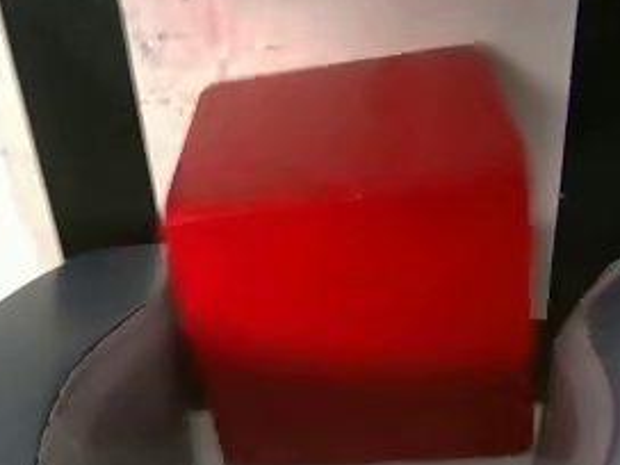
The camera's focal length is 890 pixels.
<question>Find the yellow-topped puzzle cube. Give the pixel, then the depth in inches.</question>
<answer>No yellow-topped puzzle cube in view</answer>
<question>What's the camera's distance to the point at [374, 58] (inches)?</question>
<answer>5.2 inches</answer>
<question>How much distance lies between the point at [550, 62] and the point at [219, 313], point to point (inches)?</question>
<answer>2.4 inches</answer>
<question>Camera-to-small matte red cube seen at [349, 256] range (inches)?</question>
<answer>3.9 inches</answer>
